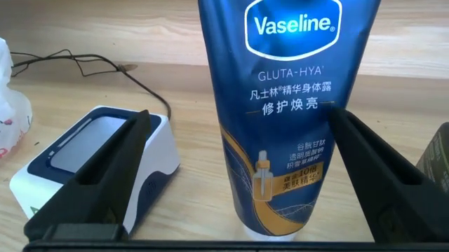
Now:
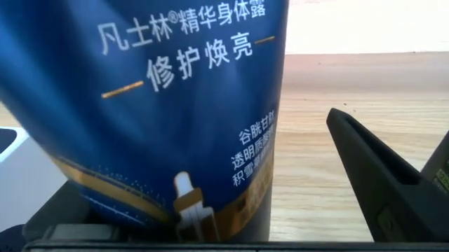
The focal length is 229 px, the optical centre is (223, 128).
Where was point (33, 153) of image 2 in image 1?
[169, 130]
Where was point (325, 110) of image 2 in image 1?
hidden
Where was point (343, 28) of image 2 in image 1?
[385, 55]
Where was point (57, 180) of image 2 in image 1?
[175, 149]
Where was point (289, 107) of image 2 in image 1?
hidden
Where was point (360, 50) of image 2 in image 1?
[400, 75]
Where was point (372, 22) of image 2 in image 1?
[414, 52]
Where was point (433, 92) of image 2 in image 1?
out of view
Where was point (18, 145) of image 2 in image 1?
[165, 124]
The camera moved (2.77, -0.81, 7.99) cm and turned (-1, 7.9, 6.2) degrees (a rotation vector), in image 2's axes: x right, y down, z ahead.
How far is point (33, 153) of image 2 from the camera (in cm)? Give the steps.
Match in image 1: (169, 130)
Lens distortion: small
With the camera's turn undone = (169, 130) rotated by (1, -7.9, -6.2) degrees = (135, 134)
Shift in x = 135 − 33 = 102 px
Pixels from centre = 135 − 223 = -88 px
Depth = (focal length × move right − pixels from centre × move ahead) ÷ shift = (229 × 2.77 − (-88) × 7.99) ÷ 102 = (634.33 − (-703.12)) ÷ 102 = 1337.45 ÷ 102 = 13.1 cm
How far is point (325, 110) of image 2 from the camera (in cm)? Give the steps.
Match in image 1: hidden, so can't triangulate
Depth by eye ≈ 24.5 cm
